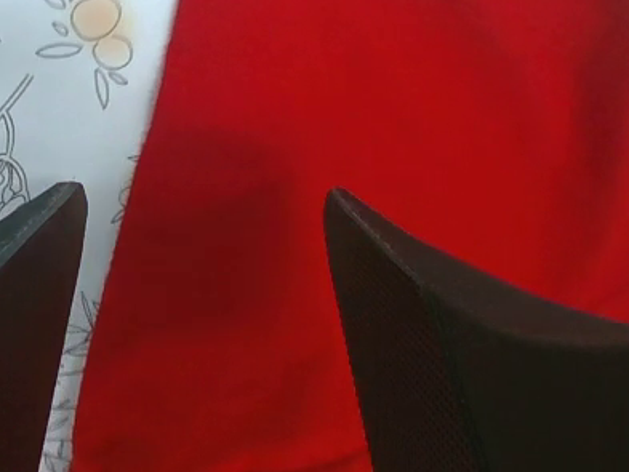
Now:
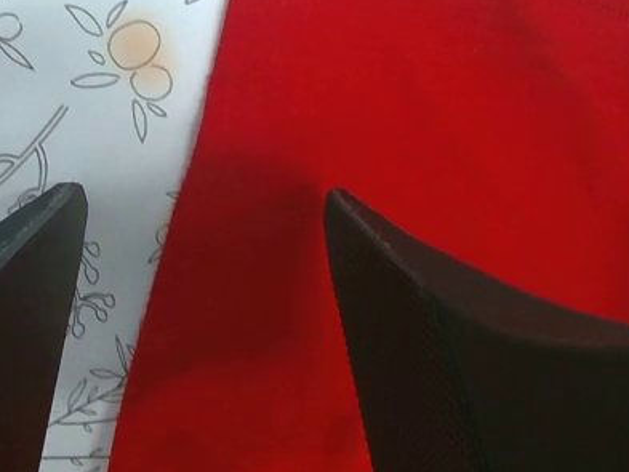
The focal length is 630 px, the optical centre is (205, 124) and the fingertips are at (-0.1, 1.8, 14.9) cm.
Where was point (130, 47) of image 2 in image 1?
[92, 19]
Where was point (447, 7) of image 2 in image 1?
out of view
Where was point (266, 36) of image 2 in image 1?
[220, 8]
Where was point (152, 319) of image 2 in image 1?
[117, 280]
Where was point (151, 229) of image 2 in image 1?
[113, 190]
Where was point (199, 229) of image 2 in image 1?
[161, 198]
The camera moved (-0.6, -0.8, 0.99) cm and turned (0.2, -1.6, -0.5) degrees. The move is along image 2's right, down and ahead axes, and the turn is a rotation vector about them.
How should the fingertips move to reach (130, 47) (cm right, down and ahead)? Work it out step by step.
In image 1: (92, 19)
Lens distortion: small
Corrected for the turn = (92, 19) rotated by (-0.2, 1.6, 0.5) degrees = (111, 21)
Parallax in y = 21 - 47 = -26 px
Pixels from centre = 21 - 124 = -103 px
Depth = (focal length * move down - pixels from centre * move ahead) / parallax = (630 * (-0.8) - (-103) * 0.99) / (-26) = (-504 - (-101.97)) / (-26) = -402.03 / (-26) = 15.5 cm
Right of the camera = (x - centre x) * depth / focal length = (130 - 205) * 15.5 / 630 = -1.8 cm
Down from the camera = (y - centre y) * depth / focal length = (47 - 124) * 15.5 / 630 = -1.9 cm
Offset = (right, down, depth) - fingertips = (-1.8, -1.9, 15.5) - (-0.1, 1.8, 14.9) = (-1.7, -3.7, 0.6) cm
Between the fingers? no
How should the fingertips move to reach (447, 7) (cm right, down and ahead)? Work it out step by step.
In image 1: out of view, so can't triangulate
Estimated depth ~ 15.7 cm
Right of the camera = (x - centre x) * depth / focal length = (447 - 205) * 15.7 / 630 = 6.0 cm
Down from the camera = (y - centre y) * depth / focal length = (7 - 124) * 15.7 / 630 = -2.9 cm
Offset = (right, down, depth) - fingertips = (6.0, -2.9, 15.7) - (-0.1, 1.8, 14.9) = (6.1, -4.7, 0.8) cm
Between the fingers? no
